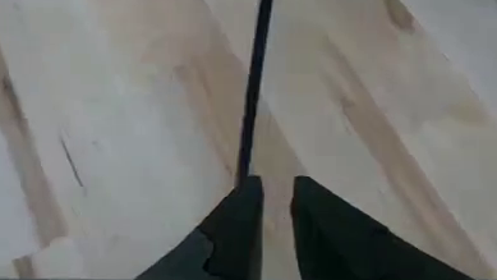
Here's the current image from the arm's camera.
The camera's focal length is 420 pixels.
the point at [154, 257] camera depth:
6.1in.
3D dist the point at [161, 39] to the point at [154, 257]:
3.7in.
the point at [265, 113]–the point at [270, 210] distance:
1.6in.
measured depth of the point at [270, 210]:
6.5in.
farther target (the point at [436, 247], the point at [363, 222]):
The point at [436, 247].
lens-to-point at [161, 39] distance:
7.3in.
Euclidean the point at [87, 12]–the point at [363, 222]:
6.4in.
